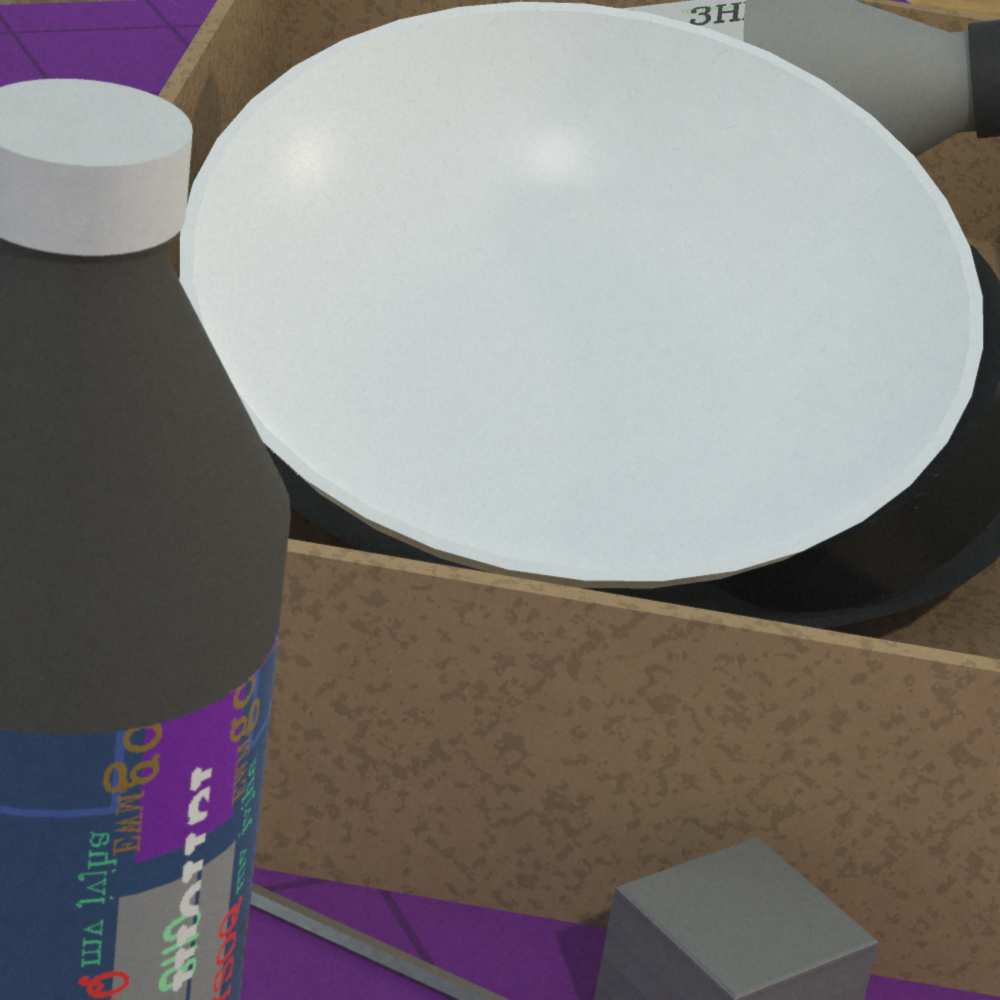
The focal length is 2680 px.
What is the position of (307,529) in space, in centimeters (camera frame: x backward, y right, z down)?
(-65.1, -4.7, 0.7)

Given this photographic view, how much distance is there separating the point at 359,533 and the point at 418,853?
0.103 meters

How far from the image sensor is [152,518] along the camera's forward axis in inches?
14.55

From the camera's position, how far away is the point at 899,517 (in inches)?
23.18

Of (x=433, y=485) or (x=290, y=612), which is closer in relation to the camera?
(x=290, y=612)

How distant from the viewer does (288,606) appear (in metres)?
0.509

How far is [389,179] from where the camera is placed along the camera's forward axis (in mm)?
645

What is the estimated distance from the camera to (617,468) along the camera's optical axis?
1.992 ft

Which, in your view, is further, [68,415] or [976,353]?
[976,353]

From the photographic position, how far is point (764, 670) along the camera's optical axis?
0.505 m

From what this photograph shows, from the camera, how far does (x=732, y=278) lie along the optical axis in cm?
64.7

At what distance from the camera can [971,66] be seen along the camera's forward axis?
0.684m

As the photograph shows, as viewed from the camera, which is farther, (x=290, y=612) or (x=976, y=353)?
(x=976, y=353)

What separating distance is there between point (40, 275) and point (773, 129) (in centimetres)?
32.0

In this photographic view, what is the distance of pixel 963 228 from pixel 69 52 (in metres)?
0.304

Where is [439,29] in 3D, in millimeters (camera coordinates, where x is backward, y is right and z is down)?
(-647, -15, -113)

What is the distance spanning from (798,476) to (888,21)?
0.152 meters
